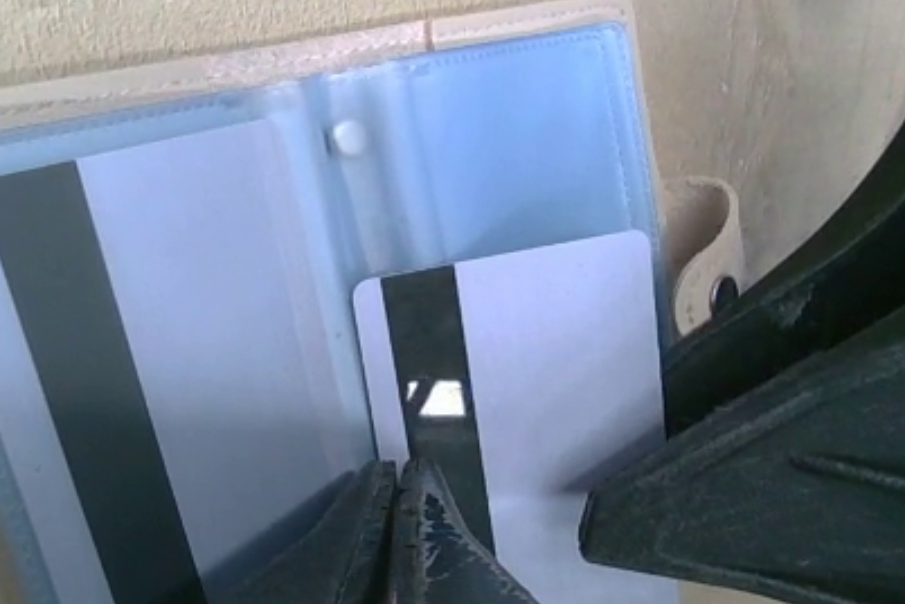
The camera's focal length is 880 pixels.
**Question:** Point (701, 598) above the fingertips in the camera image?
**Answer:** No.

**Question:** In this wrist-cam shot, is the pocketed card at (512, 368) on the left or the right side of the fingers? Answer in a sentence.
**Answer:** Horizontally, the pocketed card at (512, 368) is offset from the gripper to the right.

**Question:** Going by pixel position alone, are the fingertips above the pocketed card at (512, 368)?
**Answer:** No.

